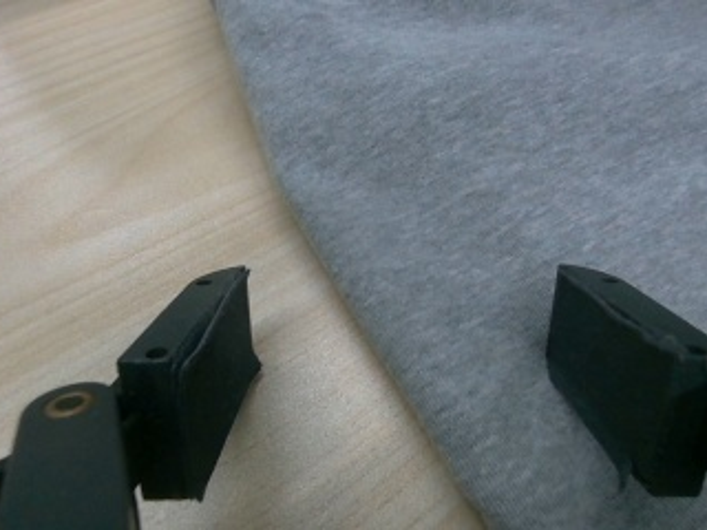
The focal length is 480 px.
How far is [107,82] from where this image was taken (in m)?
0.152

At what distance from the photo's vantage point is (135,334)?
10.9cm

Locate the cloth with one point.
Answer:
(562, 144)

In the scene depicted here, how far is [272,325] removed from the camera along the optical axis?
110 mm

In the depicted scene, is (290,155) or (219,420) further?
(290,155)

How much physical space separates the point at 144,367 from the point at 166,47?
138 mm

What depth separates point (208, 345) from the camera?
0.229 ft

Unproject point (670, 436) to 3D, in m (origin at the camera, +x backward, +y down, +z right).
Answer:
(-0.065, 0.024, 0.044)

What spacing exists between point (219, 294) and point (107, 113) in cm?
9.9

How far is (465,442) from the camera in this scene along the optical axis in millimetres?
82

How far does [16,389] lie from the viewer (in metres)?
0.102

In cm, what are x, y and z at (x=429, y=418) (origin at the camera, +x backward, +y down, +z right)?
(-8.7, 2.8, 1.4)

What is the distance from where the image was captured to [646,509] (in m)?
0.078

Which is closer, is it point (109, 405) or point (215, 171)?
point (109, 405)

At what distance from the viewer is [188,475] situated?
0.210 feet

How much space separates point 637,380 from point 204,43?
0.161 meters

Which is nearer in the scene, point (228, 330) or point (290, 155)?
point (228, 330)

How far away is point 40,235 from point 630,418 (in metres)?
0.135
